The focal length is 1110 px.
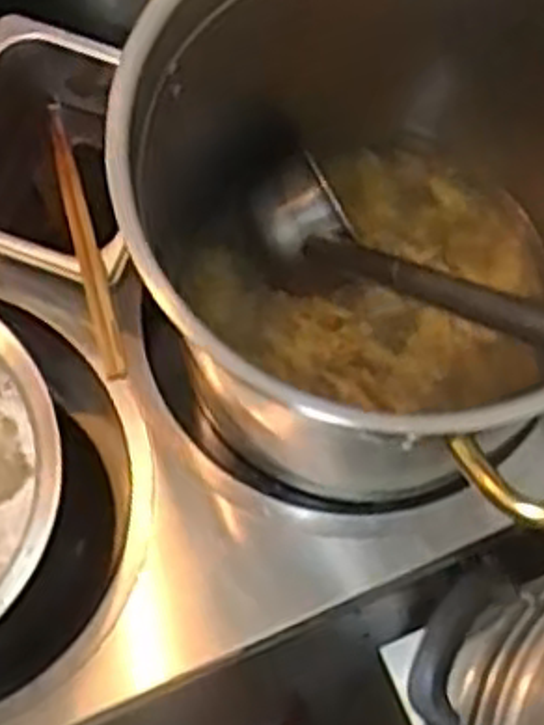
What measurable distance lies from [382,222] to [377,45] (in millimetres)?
146

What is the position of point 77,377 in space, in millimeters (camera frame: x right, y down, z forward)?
(-156, 12, 884)

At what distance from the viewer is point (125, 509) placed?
33.76 inches

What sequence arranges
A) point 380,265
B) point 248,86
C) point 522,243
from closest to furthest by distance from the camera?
point 380,265
point 248,86
point 522,243

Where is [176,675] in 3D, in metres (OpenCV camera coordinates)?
(-0.068, 0.223, 0.781)

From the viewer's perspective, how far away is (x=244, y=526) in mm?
832

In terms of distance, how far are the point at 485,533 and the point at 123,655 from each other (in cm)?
27.6

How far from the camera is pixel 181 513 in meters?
0.84

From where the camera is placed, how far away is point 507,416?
527 millimetres

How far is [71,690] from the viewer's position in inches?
30.63

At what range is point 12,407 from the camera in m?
0.77

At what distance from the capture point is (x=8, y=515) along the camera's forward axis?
29.46 inches

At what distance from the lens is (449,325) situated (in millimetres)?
820

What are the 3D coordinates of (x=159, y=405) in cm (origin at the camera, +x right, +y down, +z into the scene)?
(-8.9, 3.4, 86.8)

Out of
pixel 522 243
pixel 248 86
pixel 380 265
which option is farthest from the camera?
pixel 522 243

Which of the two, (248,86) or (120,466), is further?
(120,466)

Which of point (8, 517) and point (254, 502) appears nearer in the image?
point (8, 517)

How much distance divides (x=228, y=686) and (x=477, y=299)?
2.499 ft

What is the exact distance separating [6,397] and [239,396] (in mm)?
176

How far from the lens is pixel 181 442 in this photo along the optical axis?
857 millimetres

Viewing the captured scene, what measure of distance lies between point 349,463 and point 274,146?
242mm

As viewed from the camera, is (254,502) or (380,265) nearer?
(380,265)

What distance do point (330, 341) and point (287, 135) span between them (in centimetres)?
15.7
